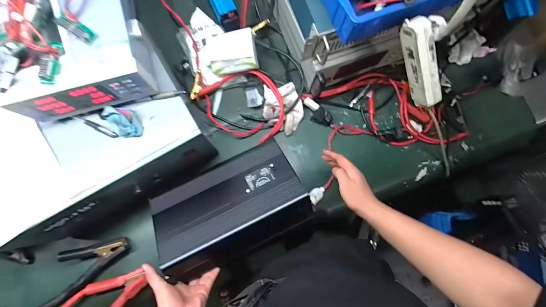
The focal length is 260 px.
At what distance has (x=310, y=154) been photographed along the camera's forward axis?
2.338ft

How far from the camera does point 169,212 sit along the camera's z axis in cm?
56.5

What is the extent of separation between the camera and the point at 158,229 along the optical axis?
53.7 cm

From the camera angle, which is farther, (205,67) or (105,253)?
(205,67)

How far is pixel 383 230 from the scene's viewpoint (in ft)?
1.509

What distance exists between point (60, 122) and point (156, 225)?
0.884 feet

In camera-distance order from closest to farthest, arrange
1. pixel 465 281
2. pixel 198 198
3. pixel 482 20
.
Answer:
pixel 465 281 → pixel 198 198 → pixel 482 20

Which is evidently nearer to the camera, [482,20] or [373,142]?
[373,142]

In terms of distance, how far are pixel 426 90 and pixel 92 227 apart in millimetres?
840

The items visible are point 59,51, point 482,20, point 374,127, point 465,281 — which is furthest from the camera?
point 482,20

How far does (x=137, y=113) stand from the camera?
493 mm

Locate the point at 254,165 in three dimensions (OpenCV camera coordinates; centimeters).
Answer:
(-4.2, 2.8, 58.7)

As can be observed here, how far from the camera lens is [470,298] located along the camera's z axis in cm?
34.6

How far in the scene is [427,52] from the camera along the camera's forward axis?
483 mm

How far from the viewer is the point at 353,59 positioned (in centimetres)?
63.7

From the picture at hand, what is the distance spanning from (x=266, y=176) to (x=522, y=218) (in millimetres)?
742

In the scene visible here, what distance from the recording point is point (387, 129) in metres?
0.716

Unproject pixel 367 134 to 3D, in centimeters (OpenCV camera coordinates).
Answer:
(26.0, -5.2, 71.3)

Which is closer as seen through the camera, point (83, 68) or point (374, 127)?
point (83, 68)

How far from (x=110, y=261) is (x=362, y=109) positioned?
75.9cm

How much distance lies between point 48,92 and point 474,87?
3.330 ft

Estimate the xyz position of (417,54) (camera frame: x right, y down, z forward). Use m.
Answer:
(0.273, -0.187, 0.489)

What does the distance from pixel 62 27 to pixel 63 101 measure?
4.62 inches
